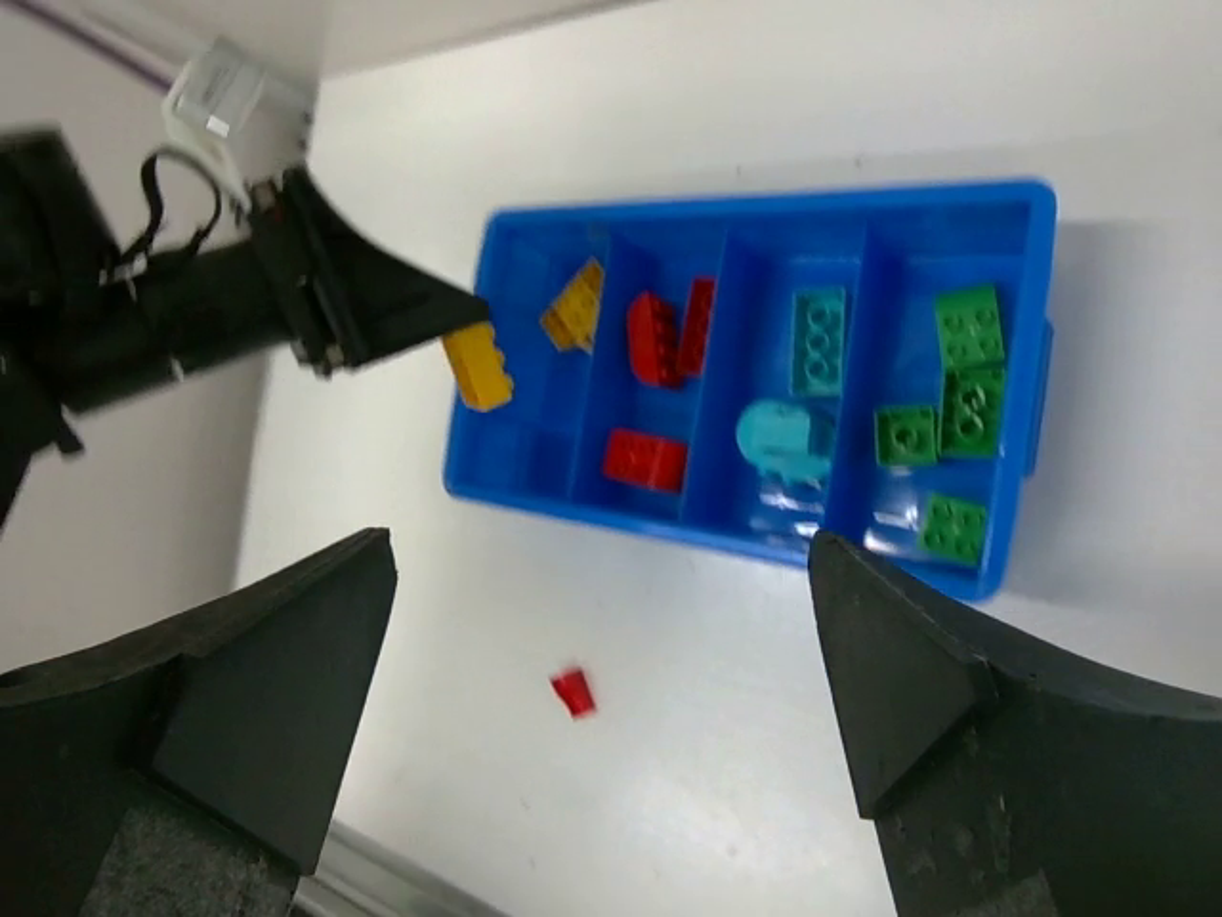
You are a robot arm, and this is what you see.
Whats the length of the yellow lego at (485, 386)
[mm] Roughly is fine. 45 mm
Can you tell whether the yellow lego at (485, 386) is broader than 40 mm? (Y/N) N
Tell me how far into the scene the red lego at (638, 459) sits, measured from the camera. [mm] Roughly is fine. 478 mm
